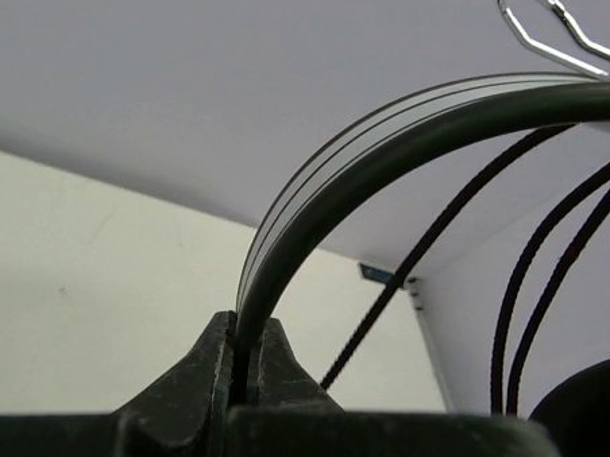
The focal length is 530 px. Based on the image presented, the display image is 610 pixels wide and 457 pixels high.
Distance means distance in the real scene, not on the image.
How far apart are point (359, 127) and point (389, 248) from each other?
2.609 feet

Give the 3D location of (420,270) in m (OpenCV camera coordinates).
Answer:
(0.211, 0.078, 0.985)

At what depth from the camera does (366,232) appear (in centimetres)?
85.7

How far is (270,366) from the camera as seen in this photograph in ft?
0.34

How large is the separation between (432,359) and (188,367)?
83.1cm

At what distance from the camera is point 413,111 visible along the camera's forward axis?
11.3 centimetres

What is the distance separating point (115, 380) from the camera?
1.696 feet

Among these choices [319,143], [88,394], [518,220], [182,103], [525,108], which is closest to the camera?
[525,108]

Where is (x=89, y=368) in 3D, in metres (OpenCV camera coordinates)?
(-0.216, 0.140, 0.508)

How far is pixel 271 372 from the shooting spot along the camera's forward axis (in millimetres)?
99

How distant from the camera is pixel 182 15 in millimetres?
511

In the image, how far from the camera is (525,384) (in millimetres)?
811

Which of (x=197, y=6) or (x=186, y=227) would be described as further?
(x=186, y=227)

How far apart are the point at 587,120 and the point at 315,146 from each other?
0.58 metres

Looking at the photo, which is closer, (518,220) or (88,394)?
(88,394)

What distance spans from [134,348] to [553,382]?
602 millimetres

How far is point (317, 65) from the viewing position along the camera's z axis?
1.919ft
